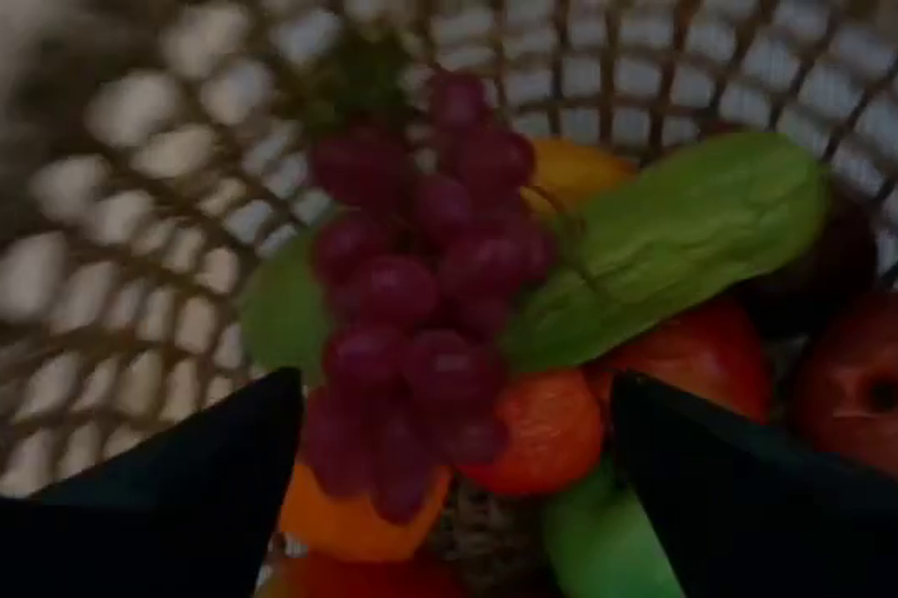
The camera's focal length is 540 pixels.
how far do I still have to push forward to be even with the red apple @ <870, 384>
4.4 cm.

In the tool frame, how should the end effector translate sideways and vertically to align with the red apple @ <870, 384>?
Right 12.4 cm, then down 2.1 cm.

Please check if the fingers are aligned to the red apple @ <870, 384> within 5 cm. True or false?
False.

